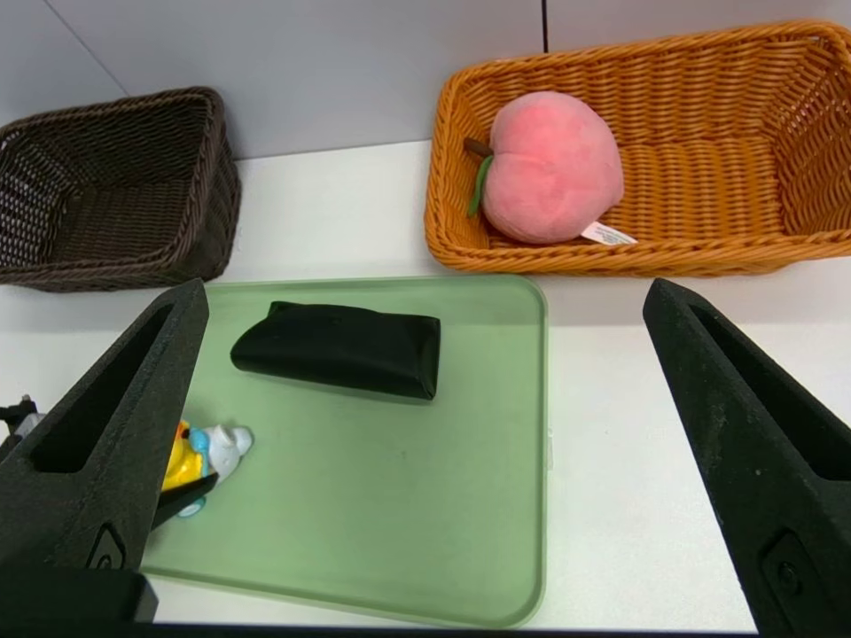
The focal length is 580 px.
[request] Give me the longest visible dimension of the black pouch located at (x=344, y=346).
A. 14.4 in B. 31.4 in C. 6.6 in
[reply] C.
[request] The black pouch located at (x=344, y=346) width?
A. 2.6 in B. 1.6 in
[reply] A.
